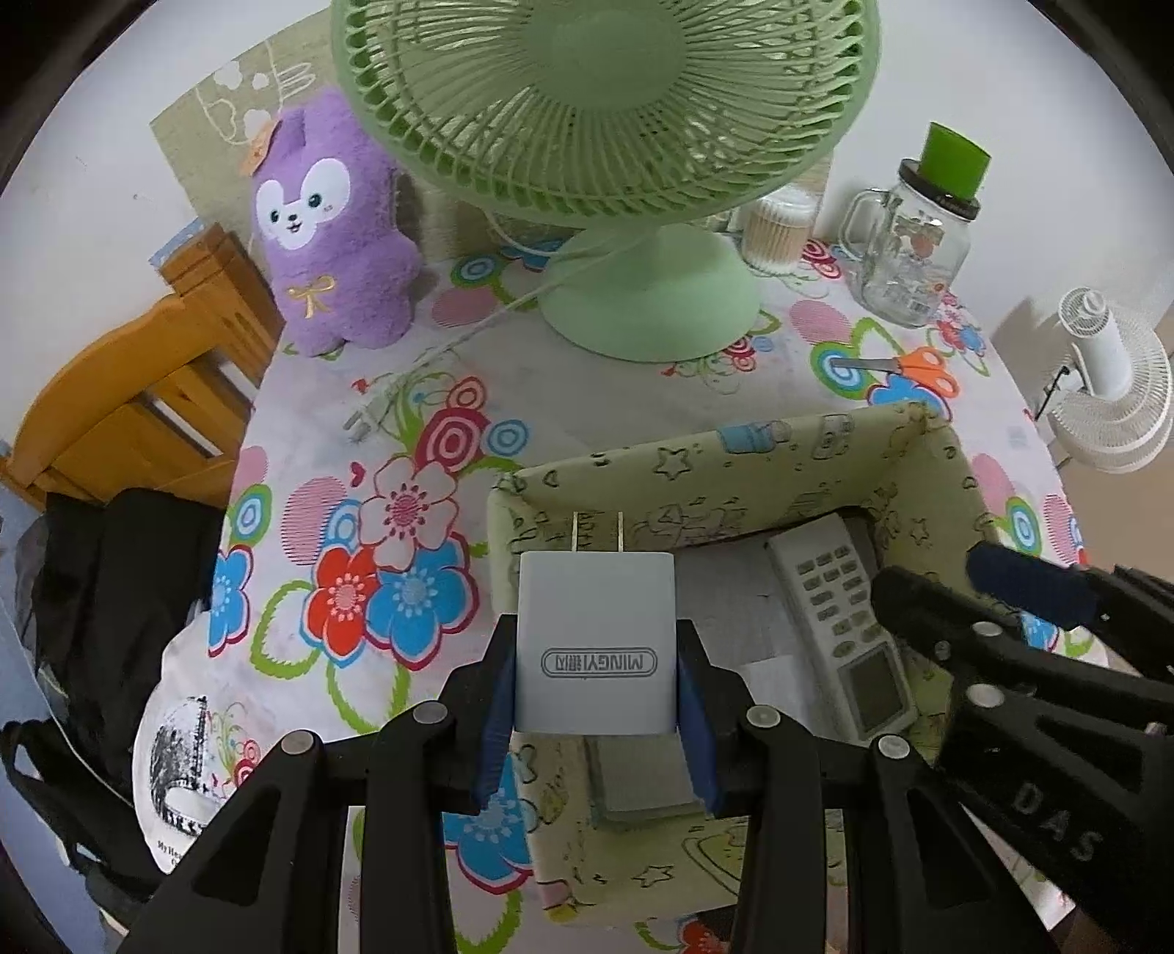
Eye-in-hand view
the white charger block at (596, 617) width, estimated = 1.5 inches
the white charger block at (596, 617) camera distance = 4.1 inches
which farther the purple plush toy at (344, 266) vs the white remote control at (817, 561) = the purple plush toy
